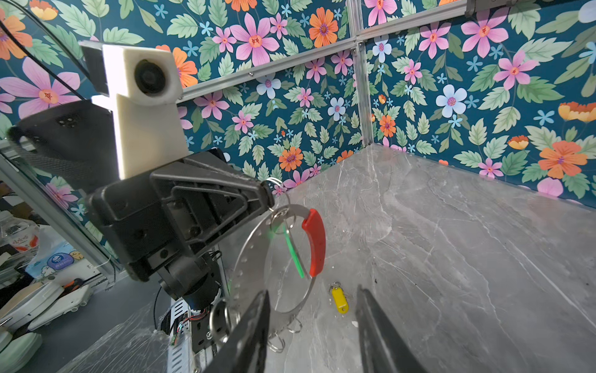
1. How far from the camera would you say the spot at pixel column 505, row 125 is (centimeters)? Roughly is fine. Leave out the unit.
53
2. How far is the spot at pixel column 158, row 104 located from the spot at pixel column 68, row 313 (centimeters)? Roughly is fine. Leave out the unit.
76
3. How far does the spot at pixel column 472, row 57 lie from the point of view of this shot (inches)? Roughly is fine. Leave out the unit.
21
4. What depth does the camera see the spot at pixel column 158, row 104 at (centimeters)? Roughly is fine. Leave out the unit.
14
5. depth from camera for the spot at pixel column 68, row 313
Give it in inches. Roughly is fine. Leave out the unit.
21
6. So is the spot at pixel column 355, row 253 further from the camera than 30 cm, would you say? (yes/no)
yes
